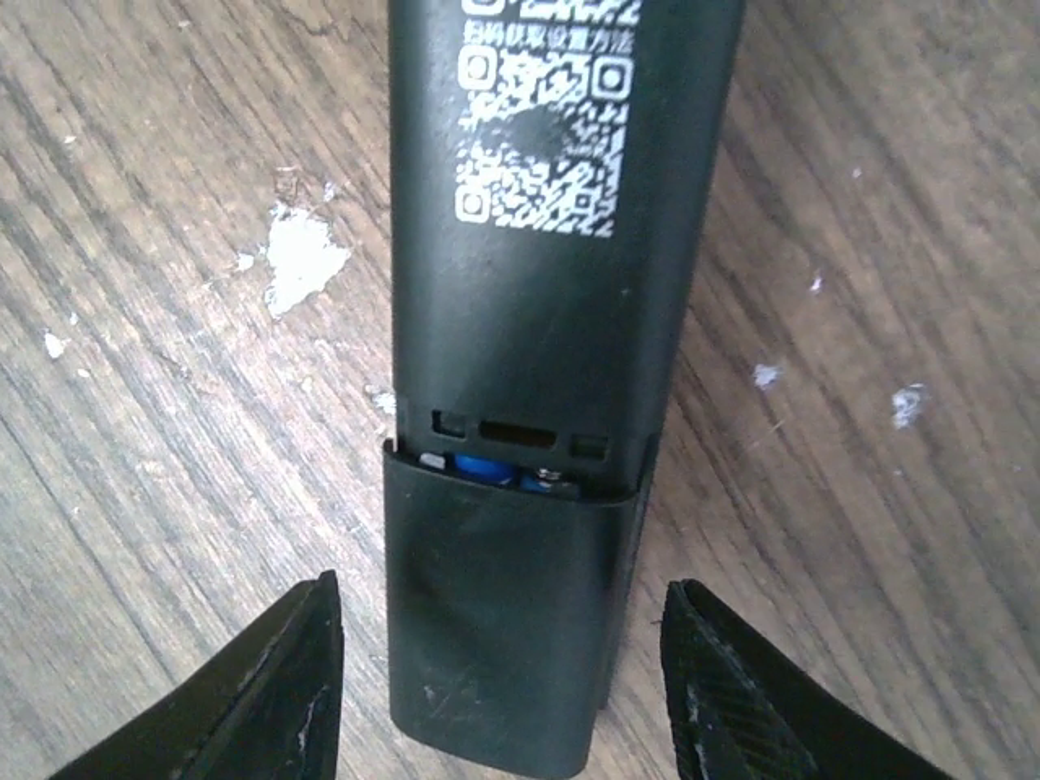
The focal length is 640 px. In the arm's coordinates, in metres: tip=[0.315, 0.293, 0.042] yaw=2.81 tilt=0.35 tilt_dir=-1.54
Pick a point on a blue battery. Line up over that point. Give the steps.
Blue battery: pixel (496, 472)
Where the gripper would land: (527, 618)
Gap right in the image ≈ -0.004 m
Gap up in the image ≈ 0.023 m
Image right, in the arm's axes = (cos(yaw), sin(yaw)) = (cos(2.81), sin(2.81)) = (-0.946, 0.326)
Image up, in the arm's axes = (-sin(yaw), cos(yaw)) = (-0.326, -0.946)
Move = gap right · image right + gap up · image up = -0.004 · (-0.946, 0.326) + 0.023 · (-0.326, -0.946) = (-0.004, -0.023) m
Target = tip + move = (0.315, 0.293) + (-0.004, -0.023) = (0.311, 0.270) m
Distance to move = √((-0.004)² + (-0.023)²) = 0.023 m
Already lined up (within 0.02 m)? 0.023 ≥ 0.02, so no
